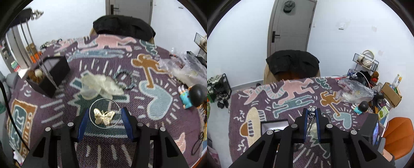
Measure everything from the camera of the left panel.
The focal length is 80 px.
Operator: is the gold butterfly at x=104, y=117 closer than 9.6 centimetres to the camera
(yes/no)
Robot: no
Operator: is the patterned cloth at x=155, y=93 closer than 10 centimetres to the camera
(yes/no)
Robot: no
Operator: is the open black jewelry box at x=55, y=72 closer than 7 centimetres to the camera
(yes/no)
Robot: no
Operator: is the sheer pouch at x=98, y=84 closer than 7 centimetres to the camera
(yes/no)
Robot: no
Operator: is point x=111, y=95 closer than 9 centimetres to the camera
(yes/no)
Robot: no
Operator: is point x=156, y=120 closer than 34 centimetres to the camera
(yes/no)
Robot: yes
